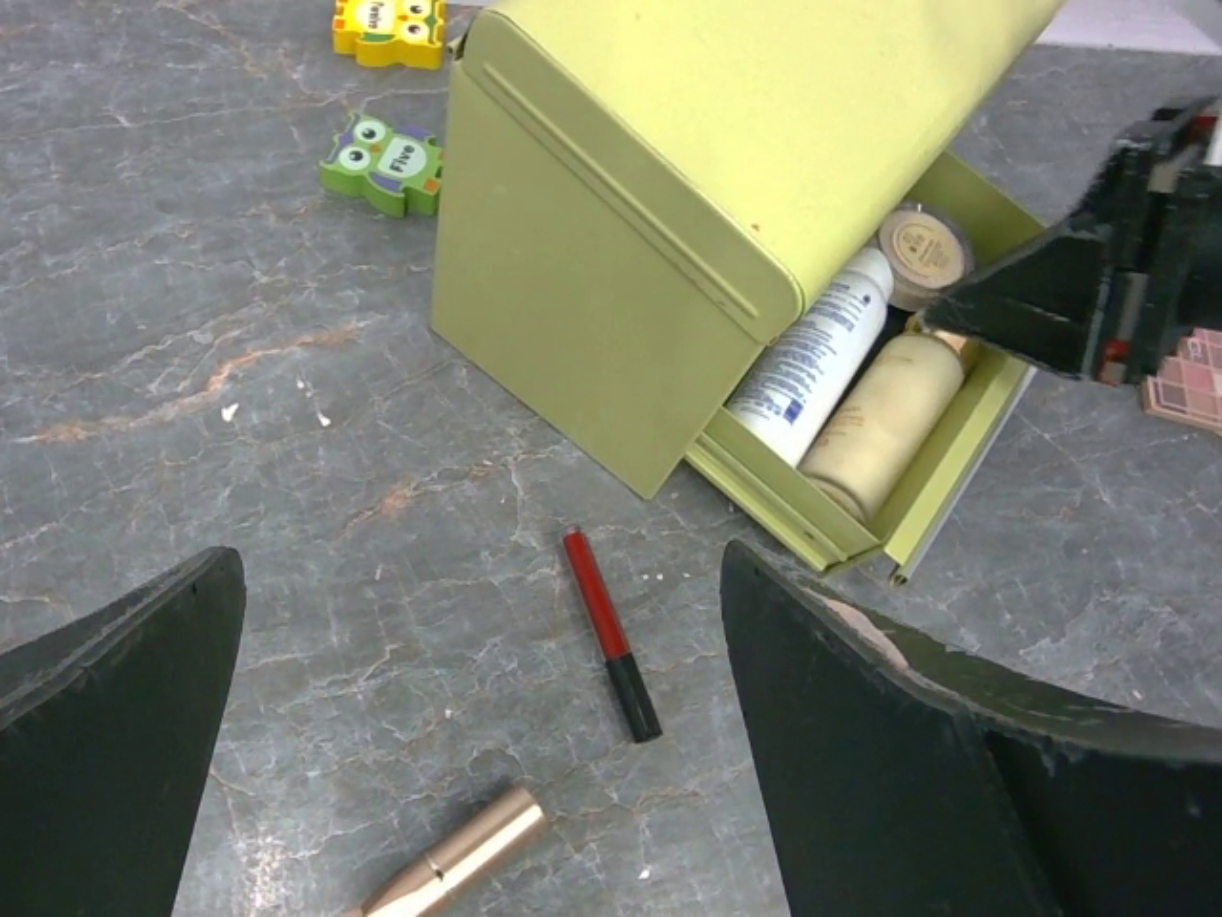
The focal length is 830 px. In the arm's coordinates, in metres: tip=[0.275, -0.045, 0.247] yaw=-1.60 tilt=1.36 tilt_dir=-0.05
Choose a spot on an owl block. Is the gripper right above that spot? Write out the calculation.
Owl block: at (380, 165)
Where the gripper would land: (433, 752)
Offset right in the picture: about -0.039 m
Offset up in the picture: about 0.316 m
Picture right, in the arm's axes = (cos(yaw), sin(yaw)) = (cos(-1.60), sin(-1.60)) = (-0.029, -1.000)
Picture up, in the arm's axes = (-sin(yaw), cos(yaw)) = (1.000, -0.029)
Move = offset right * picture right + offset up * picture up = -0.039 * (-0.029, -1.000) + 0.316 * (1.000, -0.029) = (0.317, 0.030) m
Target = tip + move = (0.275, -0.045) + (0.317, 0.030) = (0.592, -0.015) m
Length of the move = sqrt(0.317^2 + 0.030^2) = 0.318 m
Lined up (within 0.02 m)? 0.318 >= 0.02, so no
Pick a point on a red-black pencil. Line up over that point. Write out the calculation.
Red-black pencil: at (610, 631)
Where the gripper would land: (433, 752)
Offset right in the picture: about 0.080 m
Offset up in the picture: about 0.051 m
Picture right, in the arm's axes = (cos(yaw), sin(yaw)) = (cos(-1.60), sin(-1.60)) = (-0.029, -1.000)
Picture up, in the arm's axes = (-sin(yaw), cos(yaw)) = (1.000, -0.029)
Move = offset right * picture right + offset up * picture up = 0.080 * (-0.029, -1.000) + 0.051 * (1.000, -0.029) = (0.049, -0.081) m
Target = tip + move = (0.275, -0.045) + (0.049, -0.081) = (0.324, -0.126) m
Length of the move = sqrt(0.049^2 + (-0.081)^2) = 0.095 m
Already lined up (within 0.02 m)? 0.095 >= 0.02, so no
